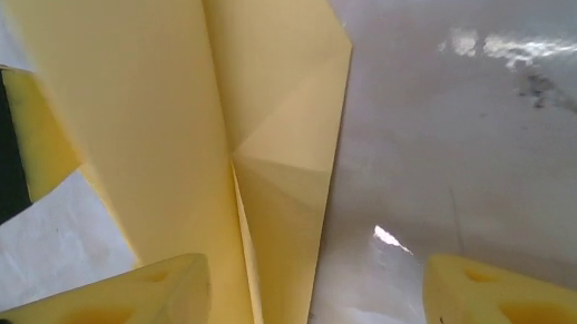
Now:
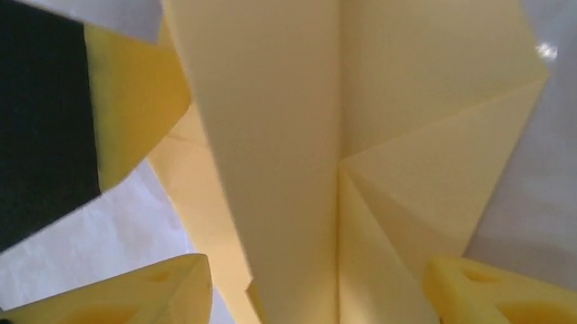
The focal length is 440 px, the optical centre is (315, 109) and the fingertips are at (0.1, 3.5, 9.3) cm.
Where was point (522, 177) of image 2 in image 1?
[352, 141]
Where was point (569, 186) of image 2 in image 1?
[384, 142]
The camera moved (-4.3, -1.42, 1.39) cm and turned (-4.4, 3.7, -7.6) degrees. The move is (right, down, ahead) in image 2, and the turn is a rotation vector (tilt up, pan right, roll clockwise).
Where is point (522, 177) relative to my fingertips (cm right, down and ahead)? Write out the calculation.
Same point in image 1: (352, 141)
Lens distortion: small
Without the rotation = (352, 141) rotated by (4.4, -3.7, 7.6) degrees = (321, 110)
Parallax in x = 321 − 522 = -201 px
Pixels from centre = 321 − 315 = 6 px
Depth = (focal length × move right − pixels from centre × move ahead) / parallax = (440 × (-4.3) − 6 × 1.39) / (-201) = (-1892 − 8.34) / (-201) = -1900.34 / (-201) = 9.5 cm
Right of the camera = (x − centre x) × depth / focal length = (522 − 315) × 9.5 / 440 = 4.5 cm
Down from the camera = (y − centre y) × depth / focal length = (177 − 109) × 9.5 / 440 = 1.5 cm
Offset = (right, down, depth) − fingertips = (4.5, 1.5, 9.5) − (0.1, 3.5, 9.3) = (4.4, -2.0, 0.2) cm
Is that point where the fingertips would close? maybe
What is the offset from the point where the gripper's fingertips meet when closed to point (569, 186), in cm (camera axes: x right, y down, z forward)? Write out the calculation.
Same point in image 1: (384, 142)
Lens distortion: small
Without the rotation = (384, 142) rotated by (4.4, -3.7, 7.6) degrees = (352, 115)
Parallax in x = 352 − 569 = -217 px
Pixels from centre = 352 − 315 = 37 px
Depth = (focal length × move right − pixels from centre × move ahead) / parallax = (440 × (-4.3) − 37 × 1.39) / (-217) = (-1892 − 51.43) / (-217) = -1943.43 / (-217) = 9.0 cm
Right of the camera = (x − centre x) × depth / focal length = (569 − 315) × 9.0 / 440 = 5.2 cm
Down from the camera = (y − centre y) × depth / focal length = (186 − 109) × 9.0 / 440 = 1.6 cm
Offset = (right, down, depth) − fingertips = (5.2, 1.6, 9.0) − (0.1, 3.5, 9.3) = (5.1, -1.9, -0.3) cm
Is that point where the fingertips would close? no
